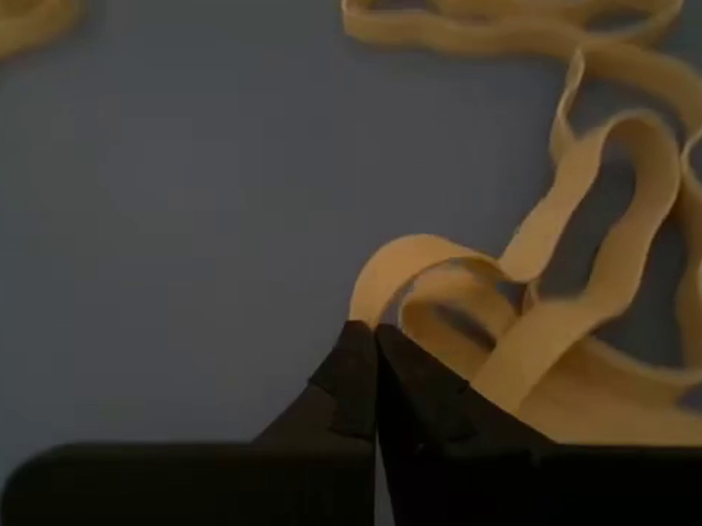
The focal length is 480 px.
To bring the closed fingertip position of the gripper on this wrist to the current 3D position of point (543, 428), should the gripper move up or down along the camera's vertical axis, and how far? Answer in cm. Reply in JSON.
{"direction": "down", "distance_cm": 2.7}

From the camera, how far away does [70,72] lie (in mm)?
255

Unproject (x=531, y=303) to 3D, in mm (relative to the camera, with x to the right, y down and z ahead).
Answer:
(58, 13, 155)

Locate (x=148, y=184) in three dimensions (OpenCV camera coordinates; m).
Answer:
(-0.091, -0.035, 0.210)

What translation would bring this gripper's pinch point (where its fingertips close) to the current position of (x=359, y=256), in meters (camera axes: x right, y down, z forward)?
(-0.003, -0.023, 0.073)

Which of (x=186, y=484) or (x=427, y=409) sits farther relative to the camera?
(x=427, y=409)

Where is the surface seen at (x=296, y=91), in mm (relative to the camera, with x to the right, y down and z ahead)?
(-27, -84, 230)

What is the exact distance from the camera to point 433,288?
0.153m

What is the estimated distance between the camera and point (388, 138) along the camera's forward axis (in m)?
0.210

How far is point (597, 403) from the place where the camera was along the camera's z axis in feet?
0.462

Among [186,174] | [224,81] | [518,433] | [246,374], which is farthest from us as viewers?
[224,81]

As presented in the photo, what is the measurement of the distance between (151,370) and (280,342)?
0.047 meters

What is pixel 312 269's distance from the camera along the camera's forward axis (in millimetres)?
181

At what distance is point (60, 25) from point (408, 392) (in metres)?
0.307

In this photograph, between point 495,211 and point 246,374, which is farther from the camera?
point 495,211

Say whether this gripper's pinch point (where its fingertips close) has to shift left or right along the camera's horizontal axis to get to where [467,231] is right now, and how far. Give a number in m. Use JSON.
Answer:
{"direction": "right", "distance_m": 0.038}

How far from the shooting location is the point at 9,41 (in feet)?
0.861

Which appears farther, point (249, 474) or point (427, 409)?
point (427, 409)

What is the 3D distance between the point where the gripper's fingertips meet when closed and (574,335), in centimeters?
6.6

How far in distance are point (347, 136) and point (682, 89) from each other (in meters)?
0.137

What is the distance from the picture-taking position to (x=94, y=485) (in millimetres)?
35

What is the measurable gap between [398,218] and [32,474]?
16.4cm

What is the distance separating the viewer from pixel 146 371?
0.167 metres

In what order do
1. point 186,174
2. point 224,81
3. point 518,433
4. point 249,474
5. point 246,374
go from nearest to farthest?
1. point 249,474
2. point 518,433
3. point 246,374
4. point 186,174
5. point 224,81

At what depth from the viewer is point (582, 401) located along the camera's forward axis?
0.142m

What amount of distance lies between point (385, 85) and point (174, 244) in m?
0.122

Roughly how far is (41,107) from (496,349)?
25.3cm
